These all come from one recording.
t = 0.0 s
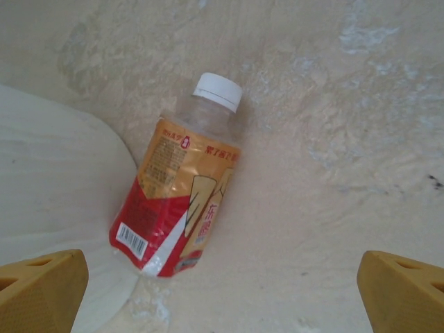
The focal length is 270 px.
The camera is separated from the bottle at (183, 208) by 160 mm.
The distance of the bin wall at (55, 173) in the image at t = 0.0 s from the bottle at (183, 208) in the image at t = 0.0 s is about 81 mm.
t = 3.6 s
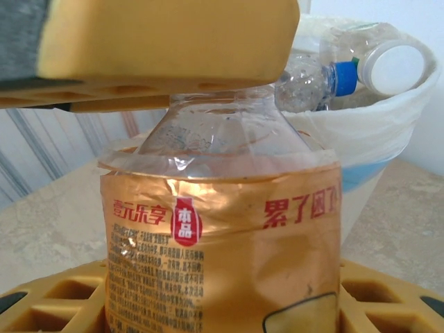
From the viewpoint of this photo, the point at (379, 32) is 259 mm away.
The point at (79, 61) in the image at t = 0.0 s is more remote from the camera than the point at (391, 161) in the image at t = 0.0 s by 115 mm.
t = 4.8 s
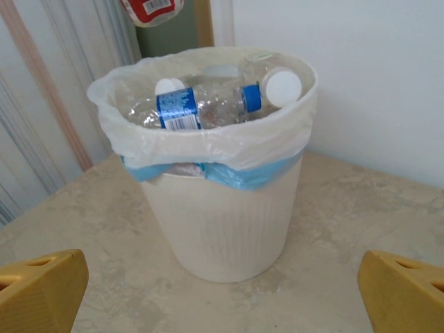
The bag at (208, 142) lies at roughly 243 mm from the camera.
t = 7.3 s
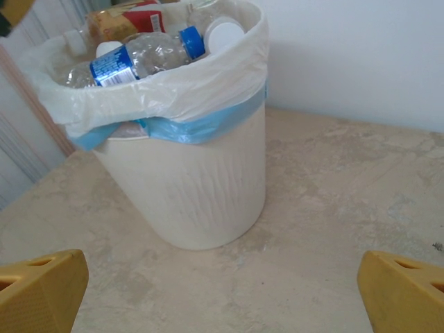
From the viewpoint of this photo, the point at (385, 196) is 447 mm away.
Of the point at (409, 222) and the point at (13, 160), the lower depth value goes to the point at (409, 222).
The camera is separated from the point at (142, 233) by 483 mm.
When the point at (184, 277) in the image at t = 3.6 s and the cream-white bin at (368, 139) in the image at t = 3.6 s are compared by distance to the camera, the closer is the point at (184, 277) in the image at t = 3.6 s.
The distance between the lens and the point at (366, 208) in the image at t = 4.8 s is 537 mm.
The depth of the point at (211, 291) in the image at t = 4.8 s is 434 mm.
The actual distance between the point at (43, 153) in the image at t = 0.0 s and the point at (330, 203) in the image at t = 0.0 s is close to 181 mm.
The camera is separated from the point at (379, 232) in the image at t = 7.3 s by 405 mm.
